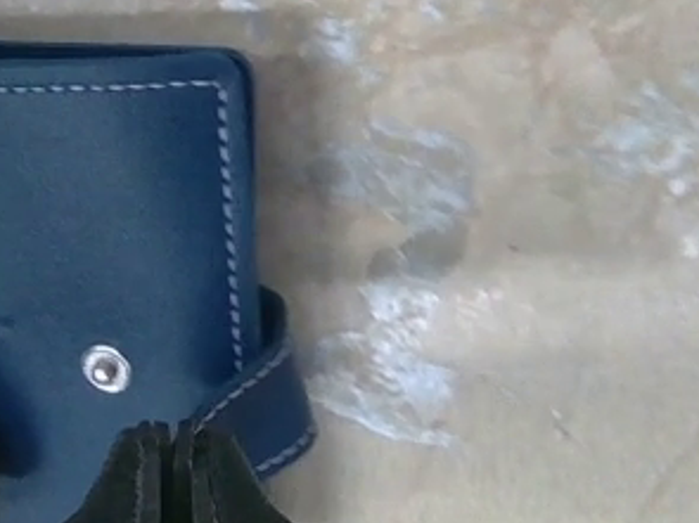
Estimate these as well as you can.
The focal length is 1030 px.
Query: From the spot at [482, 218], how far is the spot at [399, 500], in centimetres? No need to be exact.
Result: That's roughly 6 centimetres.
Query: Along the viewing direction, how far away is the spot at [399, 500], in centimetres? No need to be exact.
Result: Approximately 19 centimetres.
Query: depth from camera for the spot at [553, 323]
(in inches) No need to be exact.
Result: It's roughly 7 inches from the lens.
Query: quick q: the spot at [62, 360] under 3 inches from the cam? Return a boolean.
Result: False
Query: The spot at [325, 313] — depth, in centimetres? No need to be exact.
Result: Approximately 18 centimetres.
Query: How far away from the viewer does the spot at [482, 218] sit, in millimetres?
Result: I'd estimate 170 millimetres.
